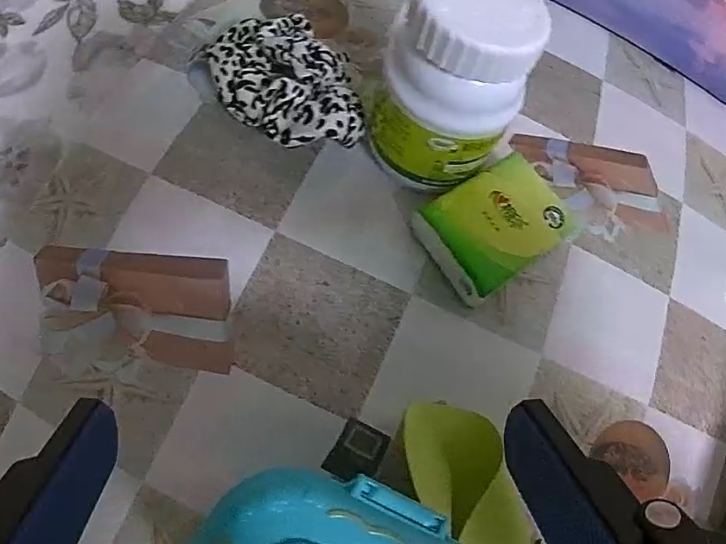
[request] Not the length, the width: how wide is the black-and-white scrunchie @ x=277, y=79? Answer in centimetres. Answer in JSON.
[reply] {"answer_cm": 6}
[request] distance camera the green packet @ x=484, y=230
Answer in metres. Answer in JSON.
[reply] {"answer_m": 0.21}
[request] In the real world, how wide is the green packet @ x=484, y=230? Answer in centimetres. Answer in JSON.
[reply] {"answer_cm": 5}
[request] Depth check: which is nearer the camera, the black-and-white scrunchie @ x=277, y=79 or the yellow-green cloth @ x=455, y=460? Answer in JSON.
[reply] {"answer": "yellow-green cloth"}
